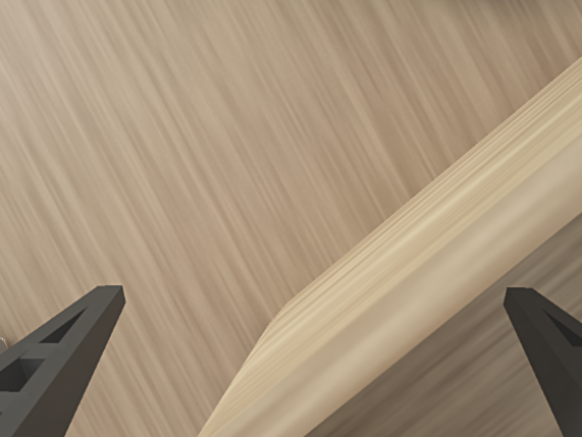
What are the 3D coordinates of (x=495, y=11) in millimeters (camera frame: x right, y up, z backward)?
(47, 48, -114)

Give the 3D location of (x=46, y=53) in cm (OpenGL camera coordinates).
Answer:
(-6.0, 4.1, -12.5)

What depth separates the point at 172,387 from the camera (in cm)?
12.4

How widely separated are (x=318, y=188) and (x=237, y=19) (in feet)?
0.15

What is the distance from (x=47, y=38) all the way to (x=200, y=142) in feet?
0.15

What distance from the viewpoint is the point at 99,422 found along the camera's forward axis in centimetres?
12.6

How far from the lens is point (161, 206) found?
0.12 m

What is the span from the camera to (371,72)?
118mm

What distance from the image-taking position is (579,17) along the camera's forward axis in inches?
4.44

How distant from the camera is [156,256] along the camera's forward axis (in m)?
0.12

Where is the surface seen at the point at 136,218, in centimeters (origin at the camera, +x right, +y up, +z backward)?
(-3.8, 0.0, -12.4)

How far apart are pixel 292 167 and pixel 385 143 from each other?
0.02 metres

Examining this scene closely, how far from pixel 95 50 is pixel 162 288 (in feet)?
0.20

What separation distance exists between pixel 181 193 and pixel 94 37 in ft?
0.14

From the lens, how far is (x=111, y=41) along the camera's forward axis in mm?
124

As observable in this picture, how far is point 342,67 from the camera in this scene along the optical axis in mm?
118

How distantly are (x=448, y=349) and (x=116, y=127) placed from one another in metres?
0.10

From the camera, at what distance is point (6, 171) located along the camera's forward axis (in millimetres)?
127
